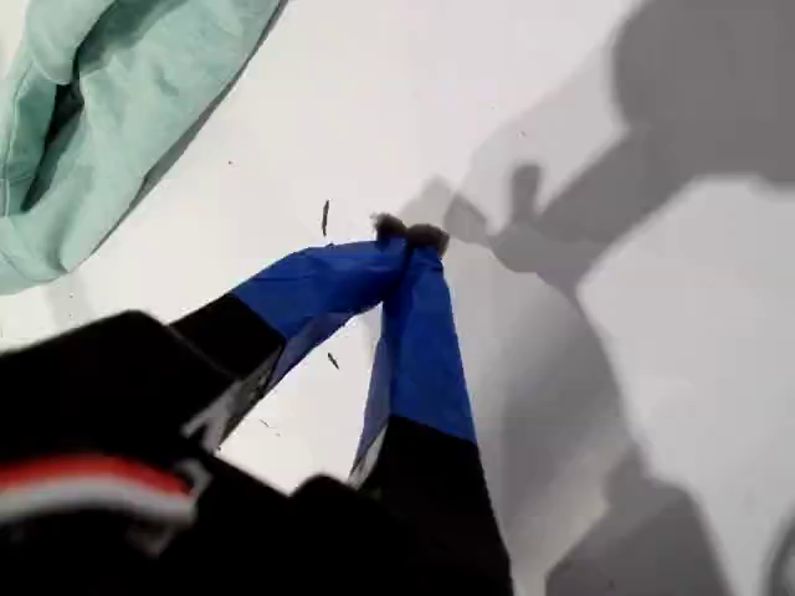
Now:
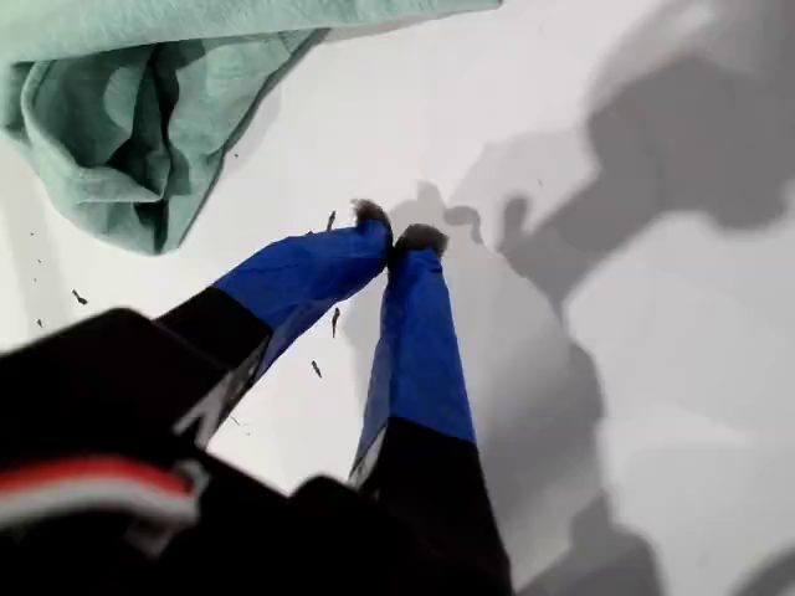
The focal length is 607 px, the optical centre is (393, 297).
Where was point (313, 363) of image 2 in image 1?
[329, 355]
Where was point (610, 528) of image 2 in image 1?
[647, 481]
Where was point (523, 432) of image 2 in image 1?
[543, 394]
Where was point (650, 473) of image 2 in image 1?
[679, 417]
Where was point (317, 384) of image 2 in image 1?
[333, 377]
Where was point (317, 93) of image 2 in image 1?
[297, 86]
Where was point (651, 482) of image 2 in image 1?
[681, 426]
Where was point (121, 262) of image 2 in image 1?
[142, 285]
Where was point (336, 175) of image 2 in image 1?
[325, 164]
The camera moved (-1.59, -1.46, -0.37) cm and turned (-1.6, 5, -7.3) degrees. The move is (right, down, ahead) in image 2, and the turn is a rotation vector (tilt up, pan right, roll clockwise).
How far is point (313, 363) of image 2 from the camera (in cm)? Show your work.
In image 1: (329, 355)
Lens distortion: small
Without the rotation = (329, 355) rotated by (1.6, -5, 7.3) degrees = (269, 327)
Parallax in x = 269 - 313 = -44 px
Pixels from centre = 269 - 393 = -124 px
Depth = (focal length * move right - pixels from centre * move ahead) / parallax = (607 * (-1.59) - (-124) * (-0.37)) / (-44) = (-965.13 - 45.88) / (-44) = -1011.01 / (-44) = 23.0 cm
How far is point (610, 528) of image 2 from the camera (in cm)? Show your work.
In image 1: (647, 481)
Lens distortion: small
Without the rotation = (647, 481) rotated by (1.6, -5, 7.3) degrees = (562, 484)
Parallax in x = 562 - 610 = -48 px
Pixels from centre = 562 - 393 = 169 px
Depth = (focal length * move right - pixels from centre * move ahead) / parallax = (607 * (-1.59) - 169 * (-0.37)) / (-48) = (-965.13 - (-62.53)) / (-48) = -902.6 / (-48) = 18.8 cm
